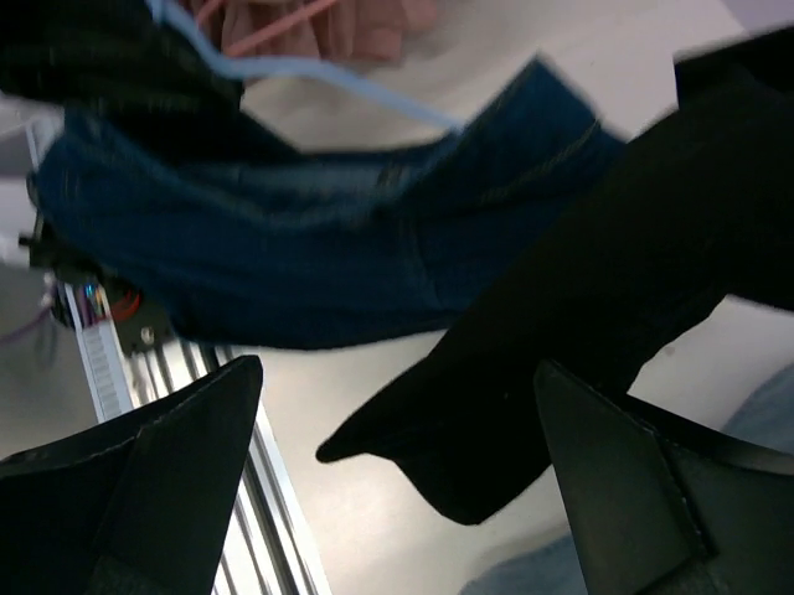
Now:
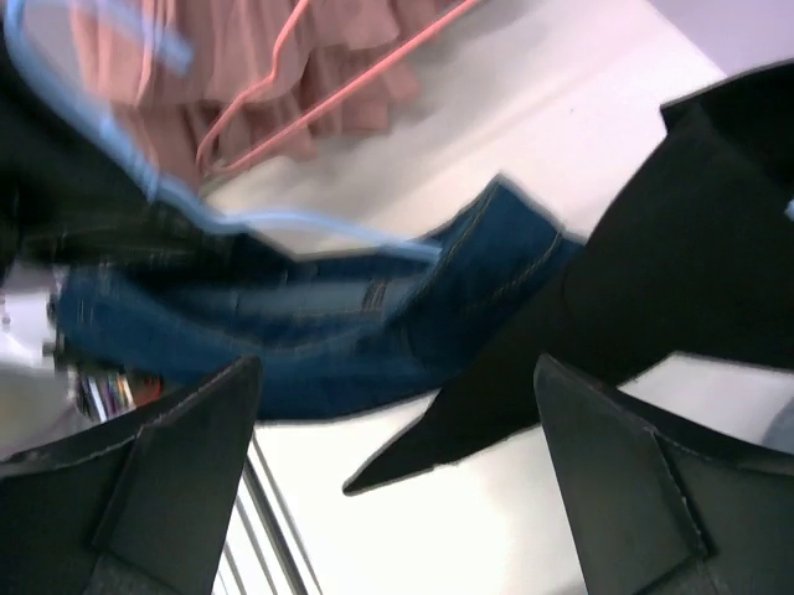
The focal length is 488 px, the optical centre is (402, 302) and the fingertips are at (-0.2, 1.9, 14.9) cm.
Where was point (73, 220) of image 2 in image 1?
[62, 40]
